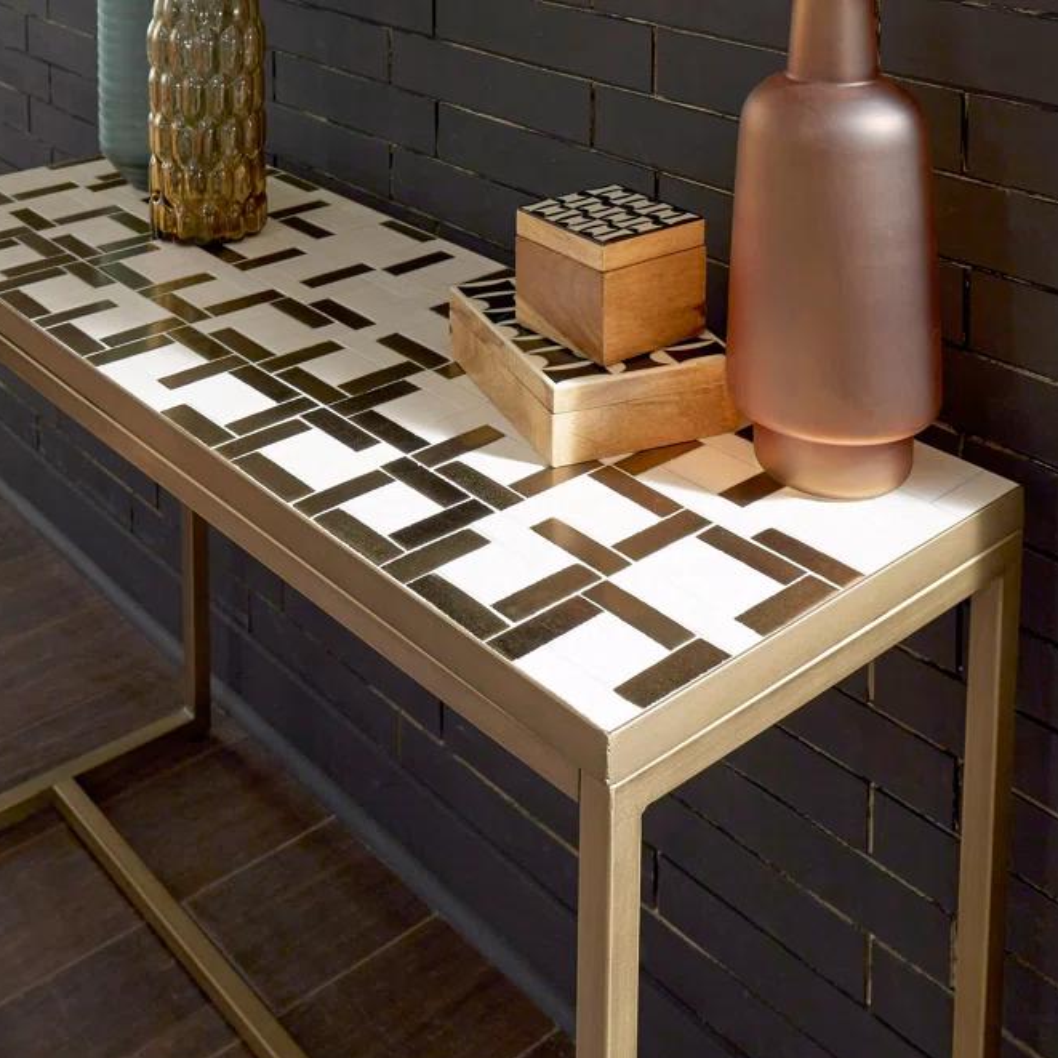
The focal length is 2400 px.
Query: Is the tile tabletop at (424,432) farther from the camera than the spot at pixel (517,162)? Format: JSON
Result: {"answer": false}
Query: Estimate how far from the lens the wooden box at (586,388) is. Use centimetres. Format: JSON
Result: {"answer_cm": 168.5}
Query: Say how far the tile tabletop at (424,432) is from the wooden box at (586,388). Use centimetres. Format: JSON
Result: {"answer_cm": 14.0}
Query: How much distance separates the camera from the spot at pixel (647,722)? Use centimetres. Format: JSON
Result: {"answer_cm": 145.8}
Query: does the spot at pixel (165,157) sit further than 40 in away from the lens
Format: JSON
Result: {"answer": true}
